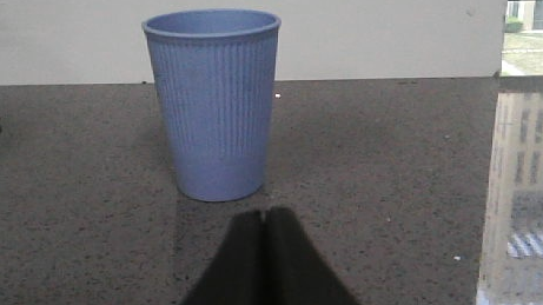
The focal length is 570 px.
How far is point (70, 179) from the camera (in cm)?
38.8
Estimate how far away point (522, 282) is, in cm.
27.4
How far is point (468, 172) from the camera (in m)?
0.384
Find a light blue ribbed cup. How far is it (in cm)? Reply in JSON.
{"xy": [211, 55], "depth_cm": 30.6}
